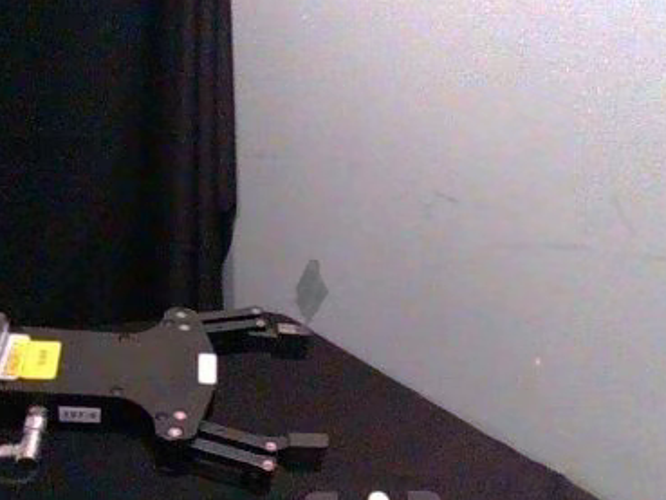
Compared with the spot at pixel (502, 56), is the spot at pixel (273, 325) farther from the camera? no
What distance separates the spot at pixel (547, 385) from the camera in centimeters? approx. 52.7 cm
How far does the camera sit from the spot at pixel (56, 450) in centimeters? approx. 51.3 cm
From the spot at pixel (396, 398), how far is the spot at pixel (502, 56) in centimeters? approx. 30.3 cm
From this vantage point, how far off is the spot at pixel (304, 20) in centimeters? approx. 78.2 cm
